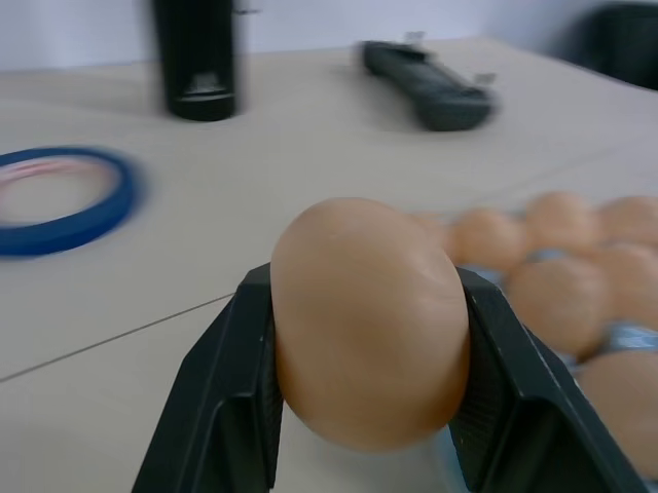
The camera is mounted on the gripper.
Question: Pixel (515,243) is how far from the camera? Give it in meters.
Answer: about 0.192 meters

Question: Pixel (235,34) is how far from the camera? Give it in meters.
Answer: about 0.357 meters

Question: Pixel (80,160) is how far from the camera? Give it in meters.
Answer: about 0.293 meters

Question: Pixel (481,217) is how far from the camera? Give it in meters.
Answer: about 0.197 meters

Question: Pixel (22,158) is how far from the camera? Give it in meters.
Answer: about 0.281 meters

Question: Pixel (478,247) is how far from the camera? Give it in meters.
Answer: about 0.191 meters

